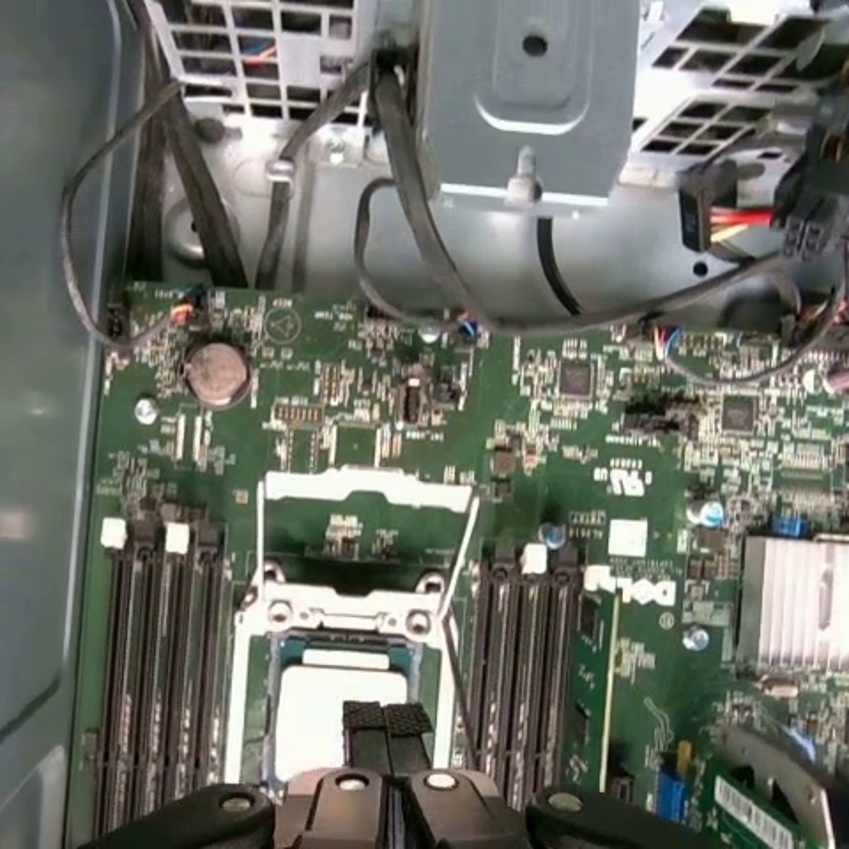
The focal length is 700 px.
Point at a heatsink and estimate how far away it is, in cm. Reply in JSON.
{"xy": [812, 604], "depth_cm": 23.1}
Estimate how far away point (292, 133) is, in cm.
25.6
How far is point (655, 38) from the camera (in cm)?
18.1
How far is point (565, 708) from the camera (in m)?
0.236
